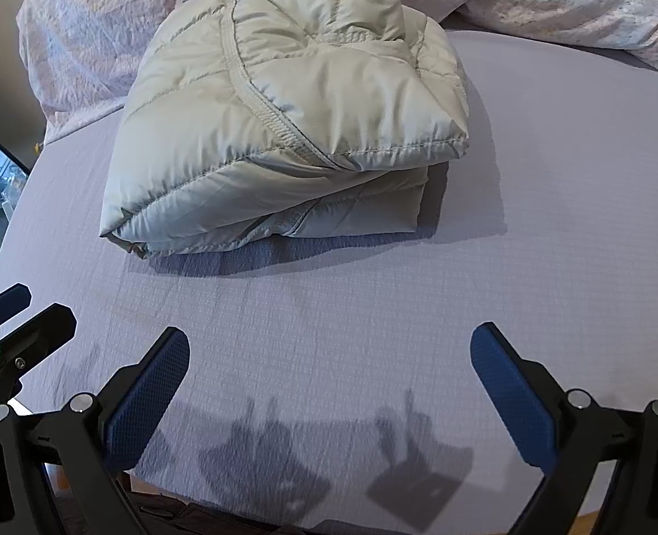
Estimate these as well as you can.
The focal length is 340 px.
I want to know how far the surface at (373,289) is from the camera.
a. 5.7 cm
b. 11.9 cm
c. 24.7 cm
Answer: c.
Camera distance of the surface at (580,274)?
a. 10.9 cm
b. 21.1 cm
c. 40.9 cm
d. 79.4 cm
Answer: b.
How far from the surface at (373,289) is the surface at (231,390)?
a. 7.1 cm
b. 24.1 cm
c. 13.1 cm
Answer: c.
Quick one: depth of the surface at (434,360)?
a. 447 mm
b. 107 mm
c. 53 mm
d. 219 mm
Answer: d.
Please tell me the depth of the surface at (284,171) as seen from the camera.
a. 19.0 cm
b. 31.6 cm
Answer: a.
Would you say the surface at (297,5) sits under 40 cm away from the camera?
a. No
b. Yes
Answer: b.
